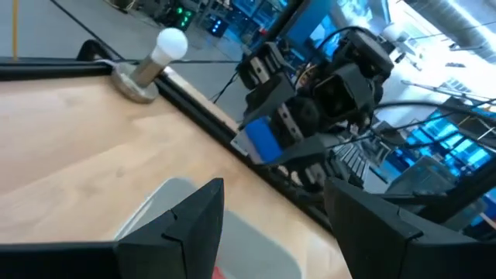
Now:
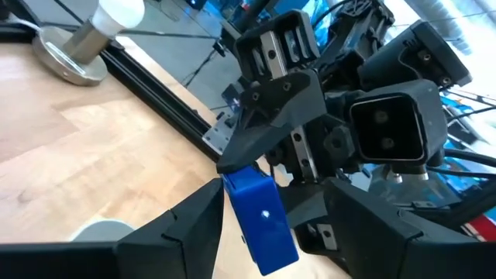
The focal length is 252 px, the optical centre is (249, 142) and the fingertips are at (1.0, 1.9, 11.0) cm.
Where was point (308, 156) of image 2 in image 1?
[294, 126]
